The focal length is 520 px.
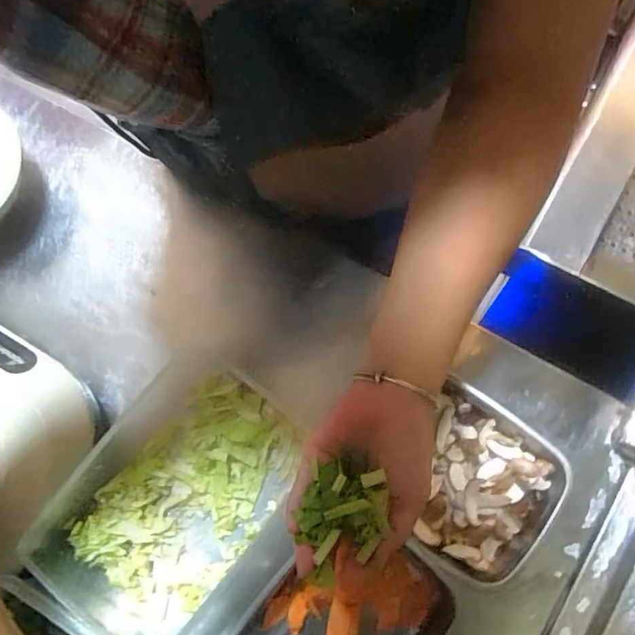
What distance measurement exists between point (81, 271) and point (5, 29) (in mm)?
353

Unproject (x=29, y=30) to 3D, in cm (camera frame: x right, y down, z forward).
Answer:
(-11.2, -11.0, 22.6)

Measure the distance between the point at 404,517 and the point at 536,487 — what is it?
0.17m

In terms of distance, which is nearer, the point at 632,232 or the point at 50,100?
the point at 632,232

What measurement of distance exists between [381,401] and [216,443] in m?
0.20

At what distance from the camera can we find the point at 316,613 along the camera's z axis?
0.41m

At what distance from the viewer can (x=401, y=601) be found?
1.360ft

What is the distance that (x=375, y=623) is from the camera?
16.28 inches

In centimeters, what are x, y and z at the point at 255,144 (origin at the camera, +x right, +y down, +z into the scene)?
(-3.3, -9.4, 30.5)

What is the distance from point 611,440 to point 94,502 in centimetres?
46.6

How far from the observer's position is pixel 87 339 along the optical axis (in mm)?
529

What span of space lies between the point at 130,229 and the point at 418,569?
42.7cm

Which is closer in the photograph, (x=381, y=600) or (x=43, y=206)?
(x=381, y=600)

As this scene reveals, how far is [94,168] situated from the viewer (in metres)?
0.57

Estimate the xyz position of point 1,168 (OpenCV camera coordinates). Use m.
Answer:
(-0.331, -0.151, 0.593)

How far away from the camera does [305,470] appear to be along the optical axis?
32.7cm

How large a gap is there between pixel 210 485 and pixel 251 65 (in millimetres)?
340

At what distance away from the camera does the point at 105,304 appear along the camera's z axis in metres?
0.54

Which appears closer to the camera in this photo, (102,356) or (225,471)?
(225,471)

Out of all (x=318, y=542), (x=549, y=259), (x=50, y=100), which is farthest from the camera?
(x=50, y=100)

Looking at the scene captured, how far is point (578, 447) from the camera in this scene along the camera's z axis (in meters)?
0.44

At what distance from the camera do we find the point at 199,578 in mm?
439

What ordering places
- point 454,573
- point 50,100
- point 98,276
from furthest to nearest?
point 50,100 → point 98,276 → point 454,573
